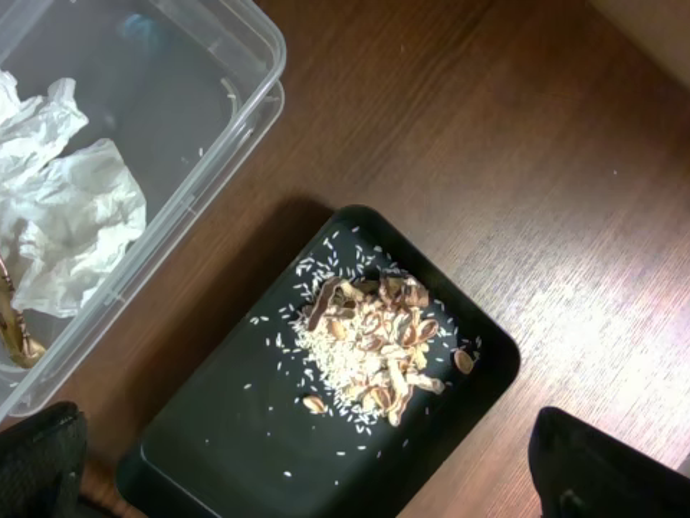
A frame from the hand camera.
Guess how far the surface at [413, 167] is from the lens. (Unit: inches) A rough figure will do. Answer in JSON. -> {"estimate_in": 15}
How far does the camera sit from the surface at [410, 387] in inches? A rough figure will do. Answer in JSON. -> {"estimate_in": 15}
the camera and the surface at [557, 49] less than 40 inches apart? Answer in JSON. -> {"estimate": true}
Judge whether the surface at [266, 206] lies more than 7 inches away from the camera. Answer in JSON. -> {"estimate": true}
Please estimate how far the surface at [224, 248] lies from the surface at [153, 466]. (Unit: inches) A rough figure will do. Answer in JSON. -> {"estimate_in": 7}
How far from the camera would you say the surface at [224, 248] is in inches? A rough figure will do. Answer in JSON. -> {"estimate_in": 14}
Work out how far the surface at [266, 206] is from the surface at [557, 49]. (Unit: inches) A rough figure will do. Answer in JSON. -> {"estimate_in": 11}
